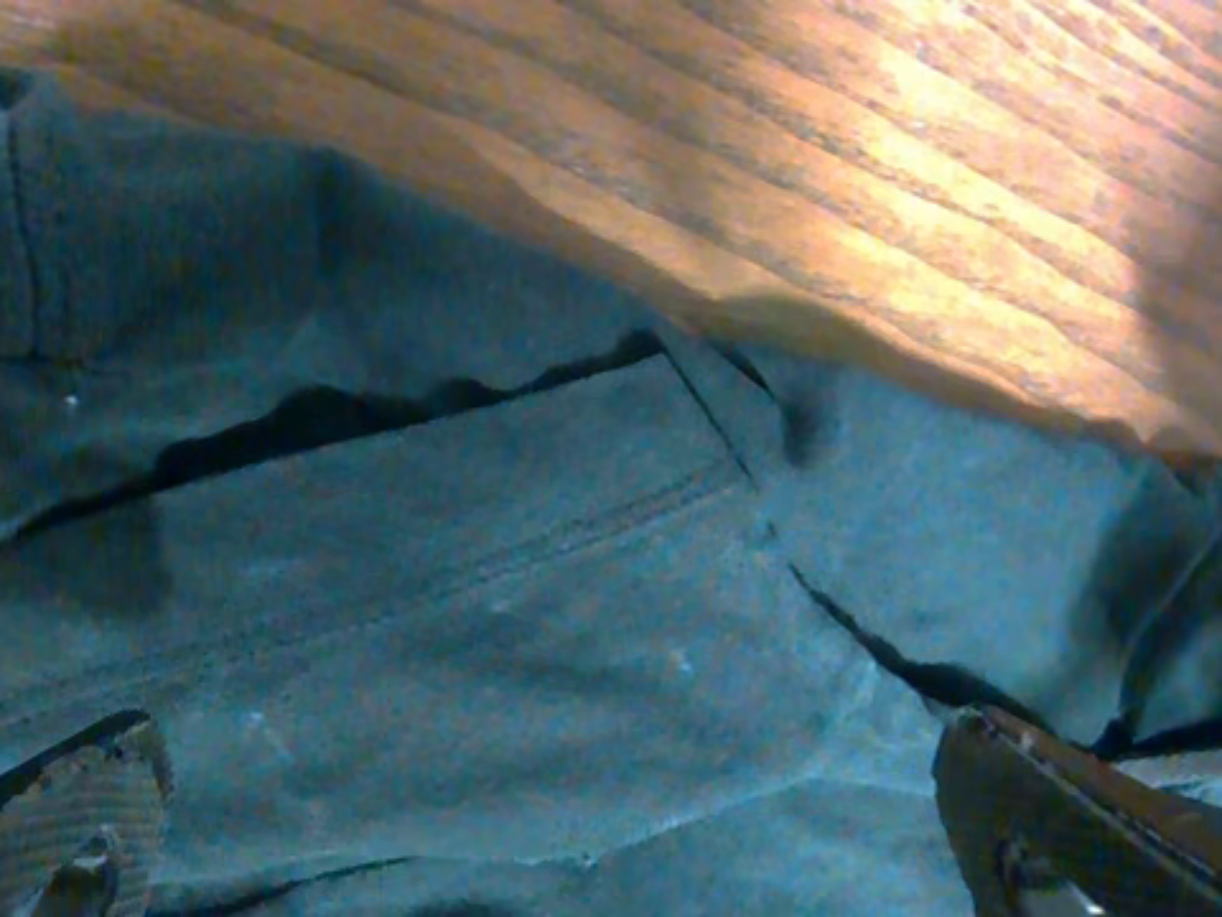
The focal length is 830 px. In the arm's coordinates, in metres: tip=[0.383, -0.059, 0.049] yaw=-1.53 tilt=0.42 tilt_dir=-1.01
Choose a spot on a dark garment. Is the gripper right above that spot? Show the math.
Dark garment: pixel (535, 576)
Where the gripper would land: (460, 612)
Error right in the image ≈ 0.013 m
Error up in the image ≈ 0.004 m
Image right, in the arm's axes = (cos(yaw), sin(yaw)) = (cos(-1.53), sin(-1.53)) = (0.041, -0.999)
Image up, in the arm's axes = (-sin(yaw), cos(yaw)) = (0.999, 0.041)
Move = error right × image right + error up × image up = 0.013 × (0.041, -0.999) + 0.004 × (0.999, 0.041) = (0.005, -0.013) m
Target = tip + move = (0.383, -0.059) + (0.005, -0.013) = (0.388, -0.072) m
Length of the move = √(0.005² + (-0.013)²) = 0.014 m
Lined up (within 0.02 m)? 0.014 < 0.02, so yes
